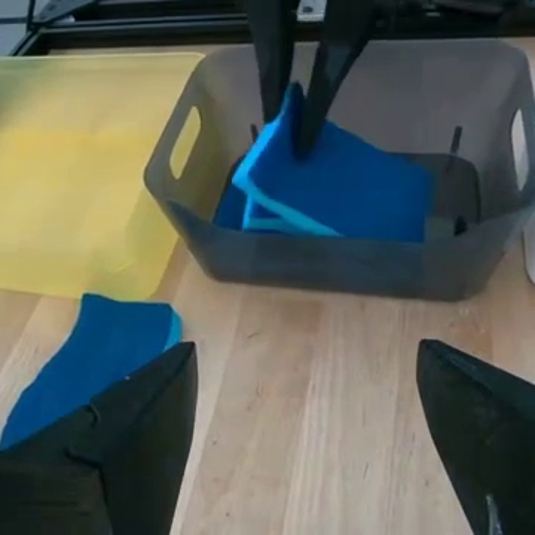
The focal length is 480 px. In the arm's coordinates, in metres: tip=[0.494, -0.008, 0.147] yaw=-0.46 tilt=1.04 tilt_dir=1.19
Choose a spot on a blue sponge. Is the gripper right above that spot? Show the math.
Blue sponge: at (349, 170)
Going straight down, the gripper lands at: (323, 512)
Gap right in the image: about 0.028 m
Gap up in the image: about 0.147 m
Image right, in the arm's axes = (cos(yaw), sin(yaw)) = (cos(-0.46), sin(-0.46)) = (0.896, -0.444)
Image up, in the arm's axes = (-sin(yaw), cos(yaw)) = (0.444, 0.896)
Move = gap right * image right + gap up * image up = 0.028 * (0.896, -0.444) + 0.147 * (0.444, 0.896) = (0.090, 0.119) m
New position = tip + move = (0.494, -0.008) + (0.090, 0.119) = (0.584, 0.111) m
Length of the move = sqrt(0.090^2 + 0.119^2) = 0.149 m
Lined up (within 0.02 m)? 0.149 >= 0.02, so no
